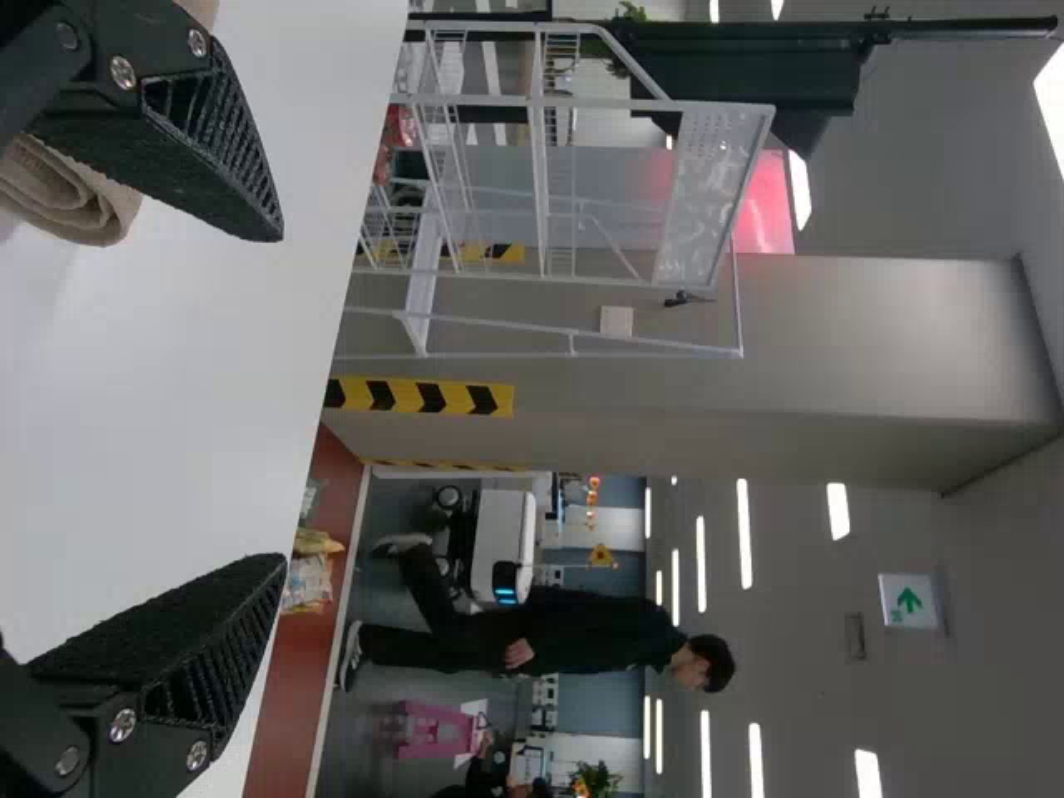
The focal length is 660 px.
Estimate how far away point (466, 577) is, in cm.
467.8
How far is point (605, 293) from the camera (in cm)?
253.0
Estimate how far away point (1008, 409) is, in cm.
223.6
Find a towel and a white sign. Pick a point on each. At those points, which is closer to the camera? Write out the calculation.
Towel: pixel (50, 190), depth ≈ 28.7 cm
White sign: pixel (906, 594), depth ≈ 290.7 cm
Depths: 28.7 < 290.7
Closer to the camera: towel
